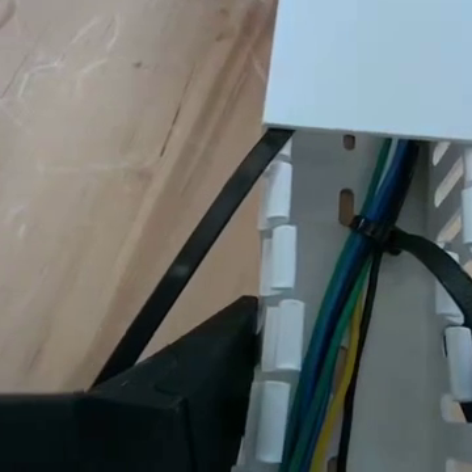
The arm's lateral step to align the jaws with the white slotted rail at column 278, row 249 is 1.4 centimeters to the left.
